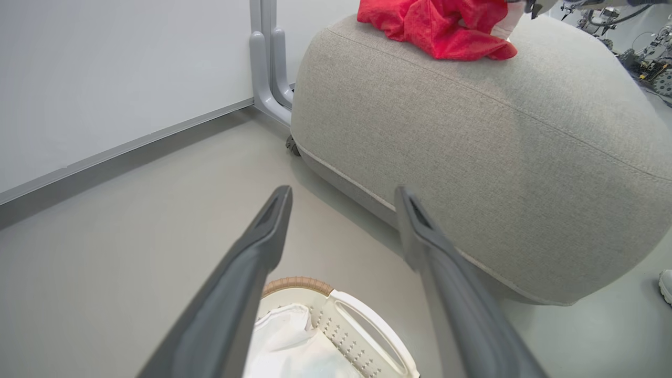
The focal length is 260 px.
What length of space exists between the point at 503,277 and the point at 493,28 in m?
0.344

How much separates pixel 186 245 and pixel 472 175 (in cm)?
46.6

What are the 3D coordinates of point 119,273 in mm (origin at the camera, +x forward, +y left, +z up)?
(392, 341, -150)

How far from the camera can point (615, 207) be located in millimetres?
263

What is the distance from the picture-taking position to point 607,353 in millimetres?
420

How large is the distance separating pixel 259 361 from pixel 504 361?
1.124ft

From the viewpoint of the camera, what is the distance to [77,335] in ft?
1.068

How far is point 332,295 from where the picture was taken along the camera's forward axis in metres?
0.281

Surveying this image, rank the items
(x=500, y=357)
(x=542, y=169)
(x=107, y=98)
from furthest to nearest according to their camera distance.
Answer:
(x=107, y=98) > (x=542, y=169) > (x=500, y=357)

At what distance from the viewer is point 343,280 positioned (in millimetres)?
449

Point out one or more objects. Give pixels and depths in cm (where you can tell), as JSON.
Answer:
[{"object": "grey stand leg", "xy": [259, 70], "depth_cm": 63.0}, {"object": "white wall panel", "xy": [105, 79], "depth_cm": 40.8}, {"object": "seat", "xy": [498, 147], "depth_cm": 30.0}, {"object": "basket", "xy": [363, 326]}]

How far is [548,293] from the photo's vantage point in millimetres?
345

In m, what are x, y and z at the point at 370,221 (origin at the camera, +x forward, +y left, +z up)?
(0.549, -0.076, -0.090)

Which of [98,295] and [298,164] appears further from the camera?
[298,164]

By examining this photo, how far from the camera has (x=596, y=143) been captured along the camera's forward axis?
0.267 meters

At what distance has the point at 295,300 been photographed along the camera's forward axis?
0.999ft

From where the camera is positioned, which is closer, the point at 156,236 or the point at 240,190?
the point at 156,236

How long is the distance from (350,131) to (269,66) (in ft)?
1.290
